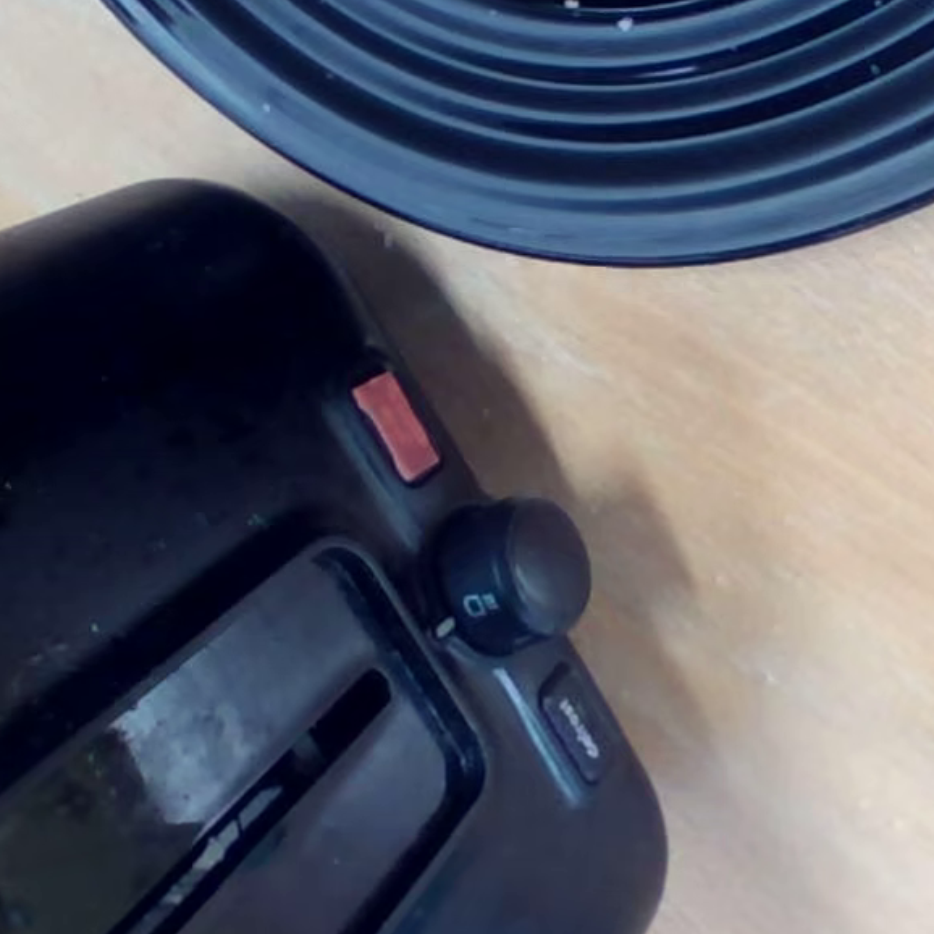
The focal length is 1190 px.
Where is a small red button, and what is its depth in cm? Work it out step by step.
Position in the image: (380, 395)
Endpoints: (368, 378), (426, 474)
Size in the image = sqrt((426 - 368)**2 + (474 - 378)**2) = 112 px
Real size ~ 2.7 cm
Distance = focal length * real size / size in the image = 1190 * 2.7 / 112 = 28.7 cm
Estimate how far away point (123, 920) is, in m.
0.205
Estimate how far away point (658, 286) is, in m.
0.301
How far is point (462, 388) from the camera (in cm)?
34.4
